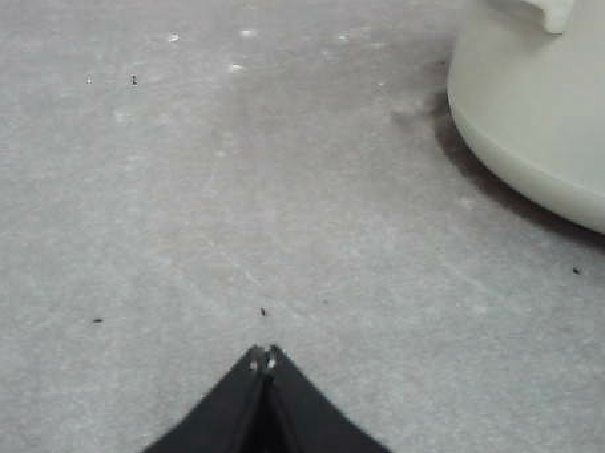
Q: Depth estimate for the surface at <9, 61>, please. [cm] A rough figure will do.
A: 48cm
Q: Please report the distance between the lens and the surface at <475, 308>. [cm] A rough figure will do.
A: 27cm
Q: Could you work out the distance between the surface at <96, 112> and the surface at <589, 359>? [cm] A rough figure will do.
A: 33cm
